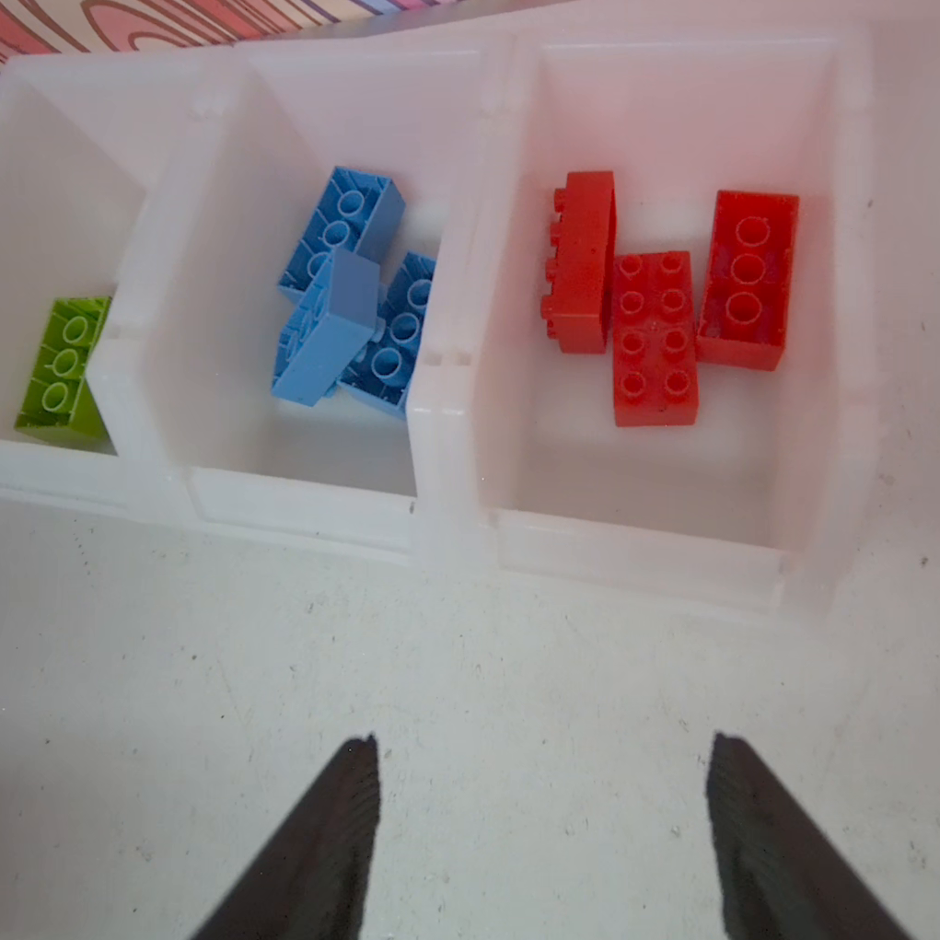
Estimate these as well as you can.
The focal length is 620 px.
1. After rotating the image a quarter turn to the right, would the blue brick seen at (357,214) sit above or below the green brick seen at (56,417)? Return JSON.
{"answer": "below"}
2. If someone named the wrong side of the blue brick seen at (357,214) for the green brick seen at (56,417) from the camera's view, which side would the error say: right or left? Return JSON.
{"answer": "right"}
